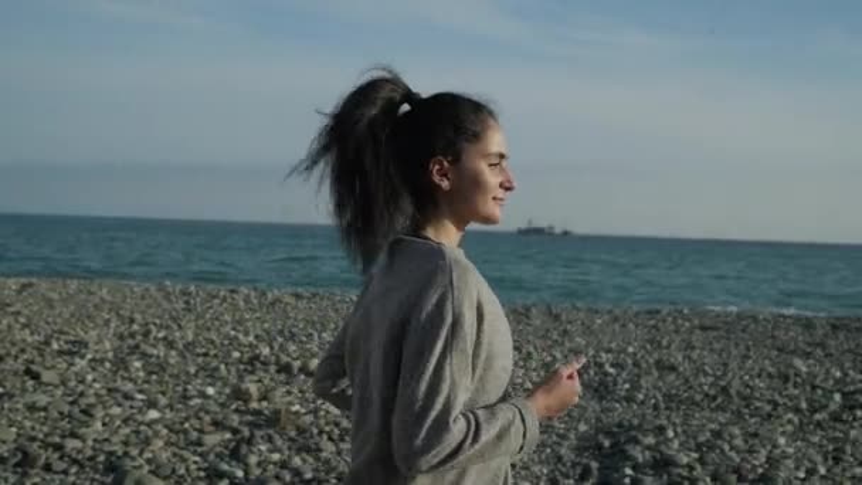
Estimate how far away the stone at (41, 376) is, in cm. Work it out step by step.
Edges: (24, 371), (59, 379)
True size ~ 30.0 cm
Apparent size = sqrt((59 - 24)**2 + (379 - 371)**2) = 36 px
Focal length ~ 1160 px
Distance = focal length * true size / apparent size = 1160 * 30.0 / 36 = 966.7 cm
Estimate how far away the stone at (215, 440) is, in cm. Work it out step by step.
Edges: (200, 441), (230, 436)
True size ~ 20.5 cm
Apparent size = sqrt((230 - 200)**2 + (441 - 436)**2) = 30 px
Distance = focal length * true size / apparent size = 1160 * 20.5 / 30 = 792.7 cm
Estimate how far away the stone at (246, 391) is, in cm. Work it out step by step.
Edges: (232, 392), (260, 392)
True size ~ 22.8 cm
Apparent size = 260 - 232 = 28 px
Distance = focal length * true size / apparent size = 1160 * 22.8 / 28 = 944.6 cm
